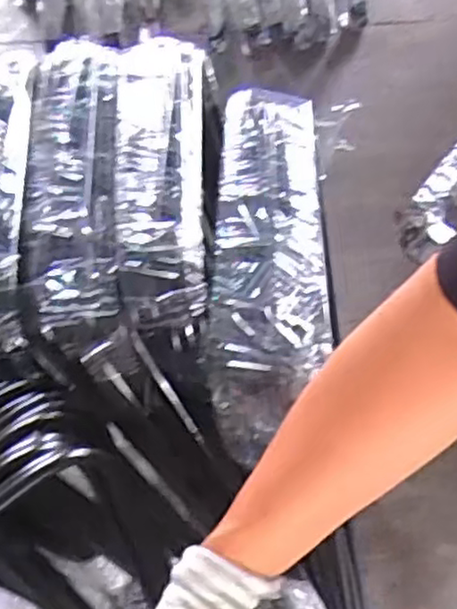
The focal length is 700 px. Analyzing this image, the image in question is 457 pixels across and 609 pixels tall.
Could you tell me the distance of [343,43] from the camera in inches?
84.20

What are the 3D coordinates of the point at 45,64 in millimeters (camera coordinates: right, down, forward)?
(-167, -217, 645)

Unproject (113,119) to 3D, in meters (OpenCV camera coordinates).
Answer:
(-0.096, -0.153, 0.590)

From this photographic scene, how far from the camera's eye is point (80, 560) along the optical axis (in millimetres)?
917

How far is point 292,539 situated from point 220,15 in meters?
1.92

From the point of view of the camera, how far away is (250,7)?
2014 mm

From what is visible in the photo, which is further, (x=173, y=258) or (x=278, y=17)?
(x=278, y=17)

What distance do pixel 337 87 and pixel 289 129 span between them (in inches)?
52.13

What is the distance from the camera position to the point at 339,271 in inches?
60.20

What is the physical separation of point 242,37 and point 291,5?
0.16 metres

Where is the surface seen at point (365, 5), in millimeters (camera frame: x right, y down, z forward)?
(395, -867, 2125)

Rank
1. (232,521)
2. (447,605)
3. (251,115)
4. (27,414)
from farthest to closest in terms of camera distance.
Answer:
(447,605) > (251,115) > (27,414) > (232,521)

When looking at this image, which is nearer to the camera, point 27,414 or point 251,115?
point 27,414

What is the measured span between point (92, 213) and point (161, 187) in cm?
5.4

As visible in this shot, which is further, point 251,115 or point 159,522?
point 159,522

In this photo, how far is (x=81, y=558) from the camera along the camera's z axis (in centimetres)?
91.6

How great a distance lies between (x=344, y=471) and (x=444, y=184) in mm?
1235

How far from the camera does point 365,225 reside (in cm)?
167.8

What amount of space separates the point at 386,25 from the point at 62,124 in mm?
1752

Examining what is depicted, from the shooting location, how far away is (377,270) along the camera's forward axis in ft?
5.03

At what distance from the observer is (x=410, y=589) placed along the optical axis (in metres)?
1.14

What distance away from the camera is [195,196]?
1.717 feet

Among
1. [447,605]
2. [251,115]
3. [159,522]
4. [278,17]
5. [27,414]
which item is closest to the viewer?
[27,414]
